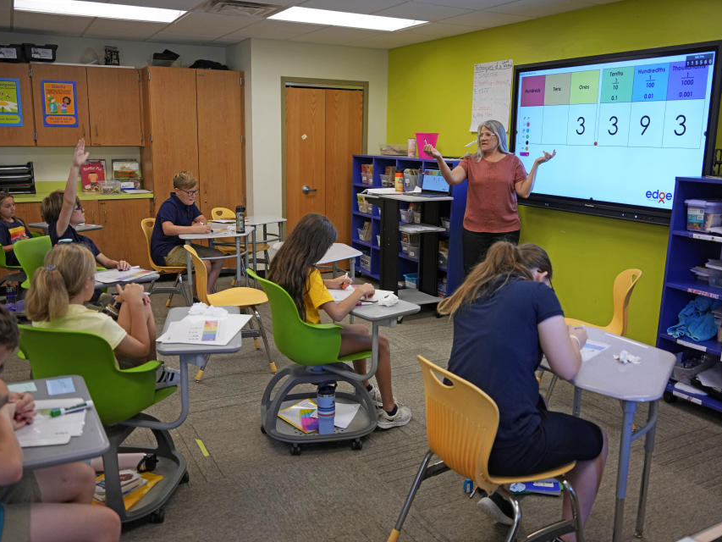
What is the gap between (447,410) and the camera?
2085 millimetres

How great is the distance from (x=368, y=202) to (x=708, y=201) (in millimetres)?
3981

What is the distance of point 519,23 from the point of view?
5548 millimetres

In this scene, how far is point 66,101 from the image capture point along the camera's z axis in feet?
21.9

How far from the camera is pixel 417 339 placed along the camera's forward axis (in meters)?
5.11

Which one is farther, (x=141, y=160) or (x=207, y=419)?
(x=141, y=160)

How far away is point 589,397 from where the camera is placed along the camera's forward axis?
13.2 ft

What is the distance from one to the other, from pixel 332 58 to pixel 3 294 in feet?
14.5

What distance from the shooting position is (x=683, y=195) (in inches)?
150

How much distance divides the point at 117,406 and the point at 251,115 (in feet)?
16.8

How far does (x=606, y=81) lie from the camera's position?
179 inches

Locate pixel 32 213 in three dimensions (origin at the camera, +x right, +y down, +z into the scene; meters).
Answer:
(-3.42, -0.60, 6.52)

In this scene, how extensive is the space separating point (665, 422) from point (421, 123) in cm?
432

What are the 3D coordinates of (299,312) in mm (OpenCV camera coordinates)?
(-303, 201, 3083)

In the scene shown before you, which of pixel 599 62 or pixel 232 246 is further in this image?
pixel 232 246

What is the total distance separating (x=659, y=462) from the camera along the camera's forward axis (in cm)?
319

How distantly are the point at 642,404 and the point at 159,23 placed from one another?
207 inches

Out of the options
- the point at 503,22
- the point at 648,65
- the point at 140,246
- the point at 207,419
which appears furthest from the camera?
the point at 140,246

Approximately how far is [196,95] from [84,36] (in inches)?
53.2

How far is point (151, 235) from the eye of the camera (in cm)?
545

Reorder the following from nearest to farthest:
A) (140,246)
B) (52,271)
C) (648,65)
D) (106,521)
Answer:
(106,521) → (52,271) → (648,65) → (140,246)

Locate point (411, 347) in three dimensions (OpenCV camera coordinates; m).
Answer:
(0.39, 0.60, 4.89)

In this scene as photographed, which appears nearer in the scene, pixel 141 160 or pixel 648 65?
pixel 648 65
